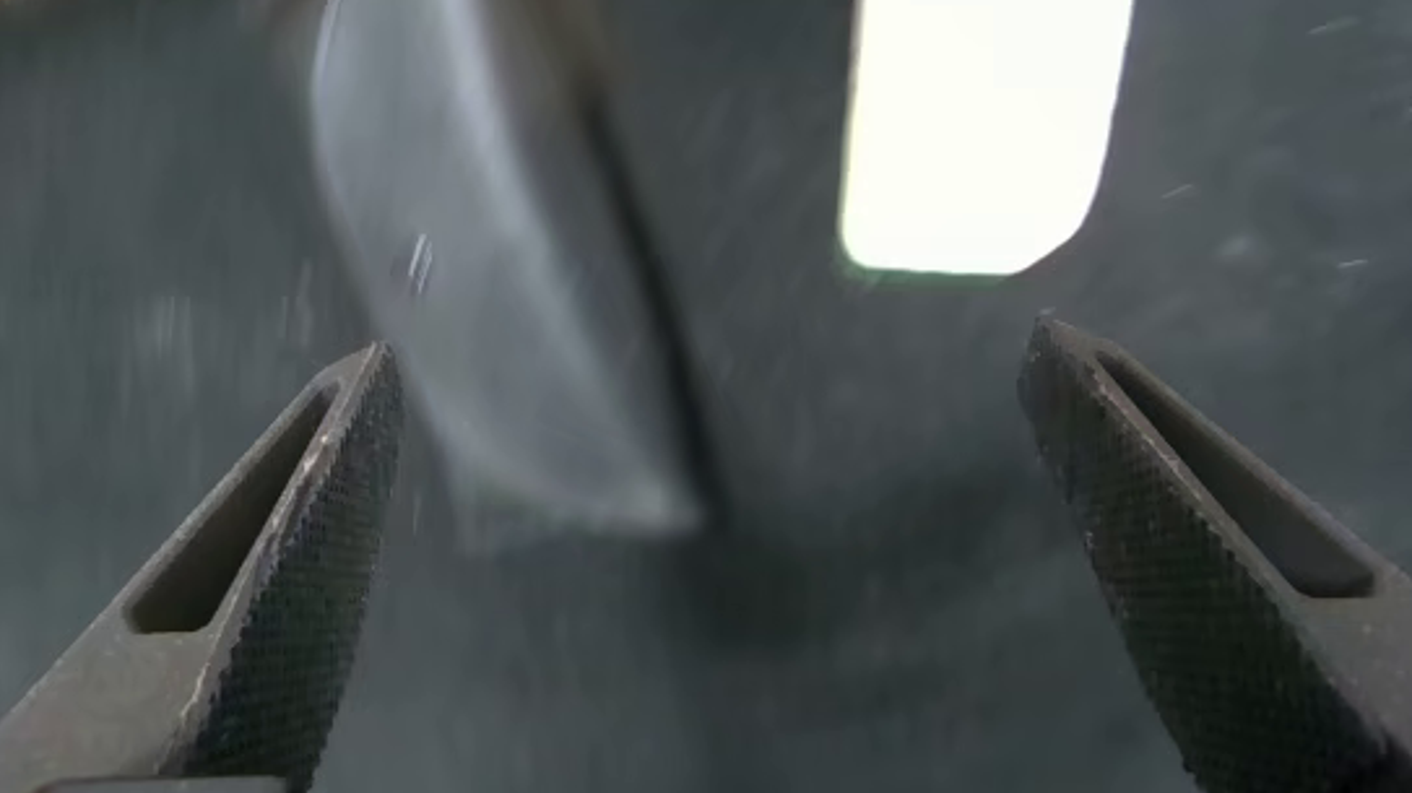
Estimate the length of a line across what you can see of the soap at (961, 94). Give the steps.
Real size ~ 7.6 cm
Edges: (847, 86), (1114, 106)
Size in pixels = sqrt((1114 - 847)**2 + (106 - 86)**2) = 268 px
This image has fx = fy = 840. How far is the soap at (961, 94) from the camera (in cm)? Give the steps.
Depth = focal length * real size / size in pixels = 840 * 7.6 / 268 = 23.8 cm
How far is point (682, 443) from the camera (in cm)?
24.8
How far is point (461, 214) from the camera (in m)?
0.231
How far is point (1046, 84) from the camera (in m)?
0.225
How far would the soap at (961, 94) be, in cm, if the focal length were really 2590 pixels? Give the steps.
Depth = focal length * real size / size in pixels = 2590 * 7.6 / 268 = 73.4 cm
